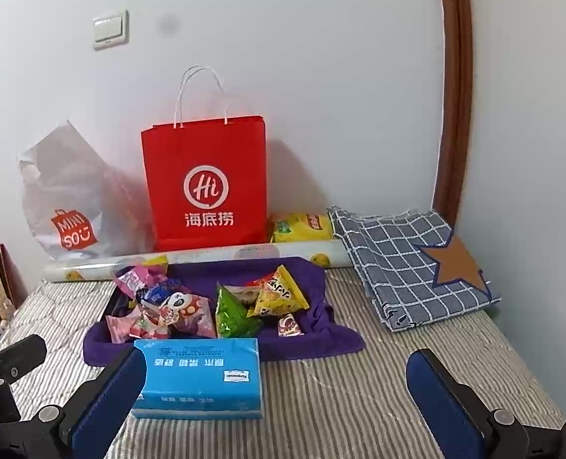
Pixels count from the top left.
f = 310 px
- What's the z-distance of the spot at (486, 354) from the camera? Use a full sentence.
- Measured from the camera, the spot at (486, 354) is 36.8 cm away.
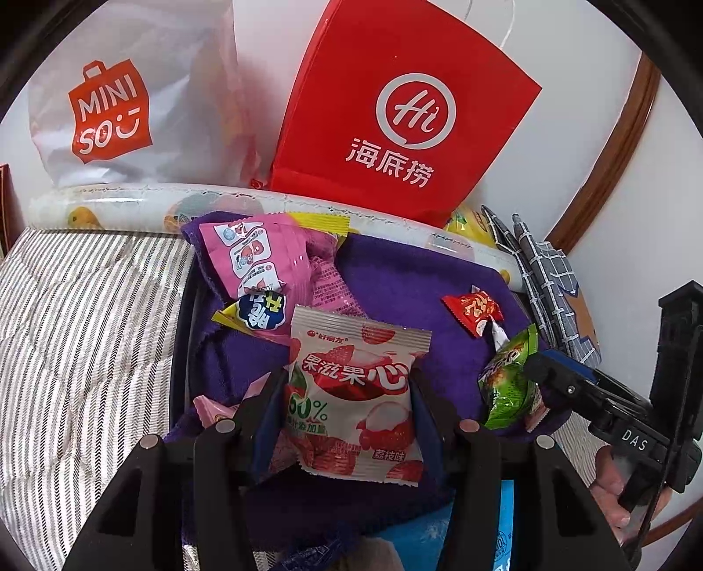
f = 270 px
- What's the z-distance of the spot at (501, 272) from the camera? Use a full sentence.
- Measured from the camera, the spot at (501, 272) is 33.1 cm away.
